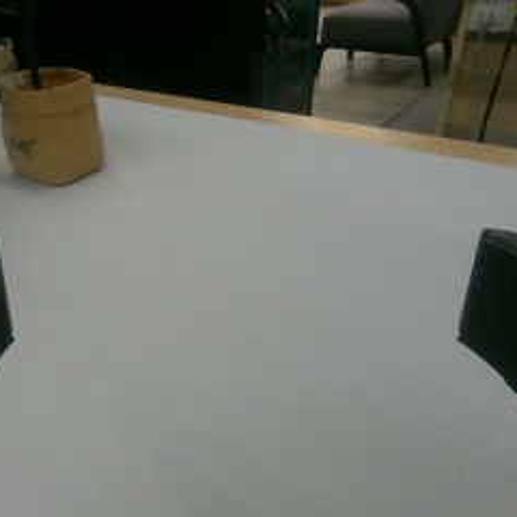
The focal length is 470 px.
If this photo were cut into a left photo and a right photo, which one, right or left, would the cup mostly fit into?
left
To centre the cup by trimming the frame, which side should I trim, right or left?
right
